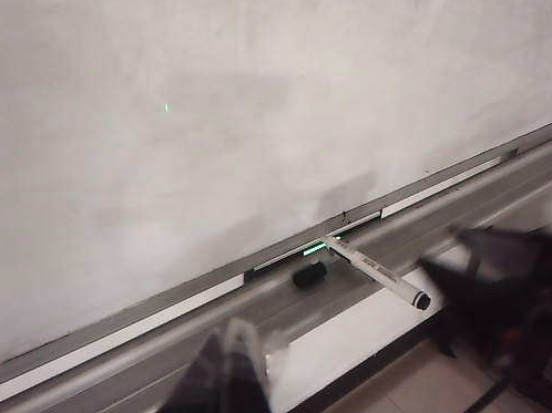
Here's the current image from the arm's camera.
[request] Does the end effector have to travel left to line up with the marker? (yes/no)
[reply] No
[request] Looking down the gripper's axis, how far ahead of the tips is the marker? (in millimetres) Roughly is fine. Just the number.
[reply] 314
